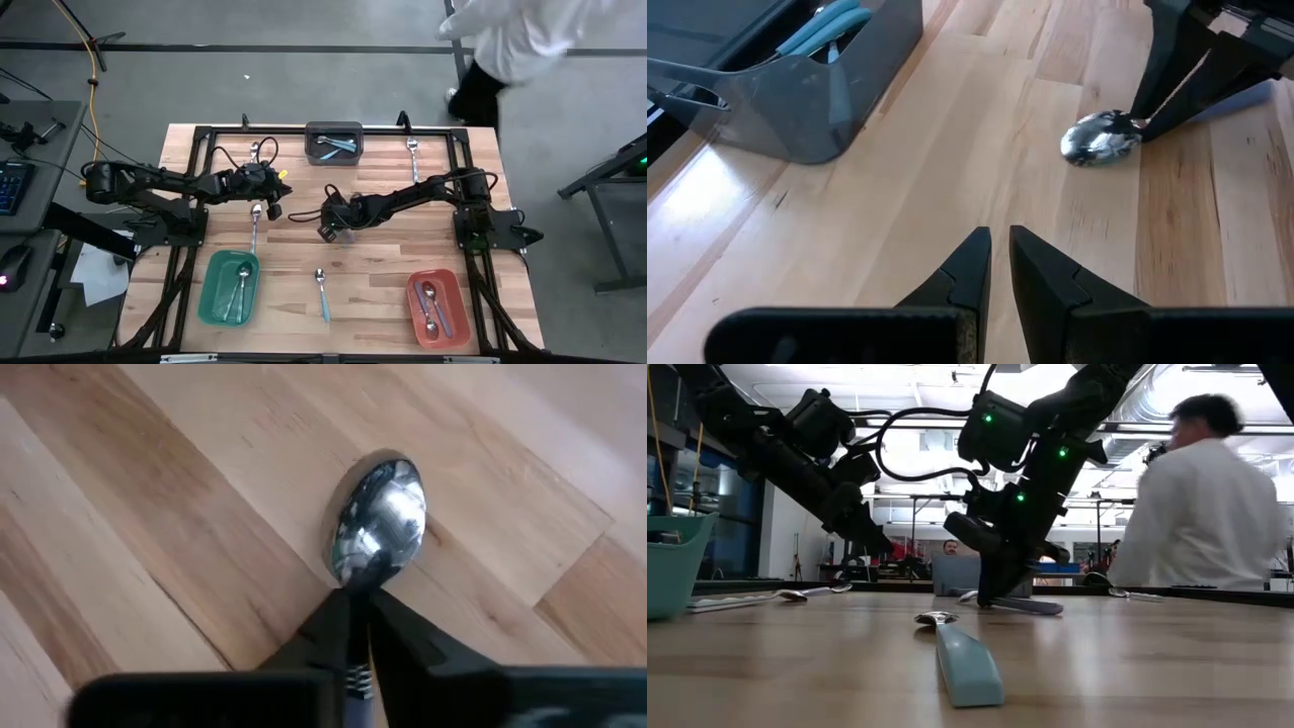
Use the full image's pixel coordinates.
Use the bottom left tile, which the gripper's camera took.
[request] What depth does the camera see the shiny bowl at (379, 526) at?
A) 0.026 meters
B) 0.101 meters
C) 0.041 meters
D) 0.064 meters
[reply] B)
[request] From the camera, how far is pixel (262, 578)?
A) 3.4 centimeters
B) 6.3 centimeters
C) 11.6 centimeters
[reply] C)
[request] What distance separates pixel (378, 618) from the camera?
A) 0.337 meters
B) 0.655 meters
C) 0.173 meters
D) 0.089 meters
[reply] D)
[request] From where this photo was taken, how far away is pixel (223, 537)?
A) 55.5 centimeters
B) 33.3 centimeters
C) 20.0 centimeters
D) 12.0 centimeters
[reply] D)
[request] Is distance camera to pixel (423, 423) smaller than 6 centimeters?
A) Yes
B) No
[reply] B)
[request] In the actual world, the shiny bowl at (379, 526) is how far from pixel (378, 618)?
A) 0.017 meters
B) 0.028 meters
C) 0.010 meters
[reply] B)
